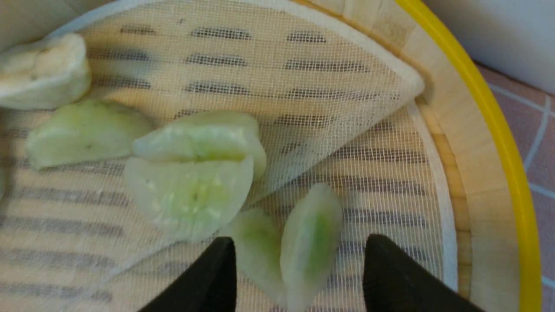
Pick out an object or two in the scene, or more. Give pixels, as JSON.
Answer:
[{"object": "mesh liner", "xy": [347, 87]}]

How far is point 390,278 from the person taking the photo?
92mm

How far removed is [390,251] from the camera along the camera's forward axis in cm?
9.9
